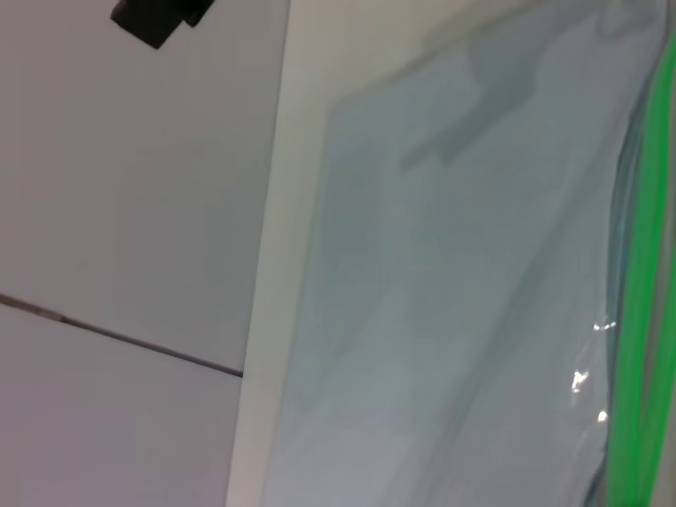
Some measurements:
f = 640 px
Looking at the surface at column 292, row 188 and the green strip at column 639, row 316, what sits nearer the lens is the green strip at column 639, row 316.
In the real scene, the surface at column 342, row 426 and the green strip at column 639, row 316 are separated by one hundred sixty-two millimetres, point to point.
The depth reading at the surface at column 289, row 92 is five hundred thirty-four millimetres.
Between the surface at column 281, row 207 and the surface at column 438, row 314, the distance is one hundred ninety-four millimetres.
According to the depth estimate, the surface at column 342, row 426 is three hundred forty millimetres from the camera.
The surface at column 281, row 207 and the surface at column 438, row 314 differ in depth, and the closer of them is the surface at column 438, row 314.
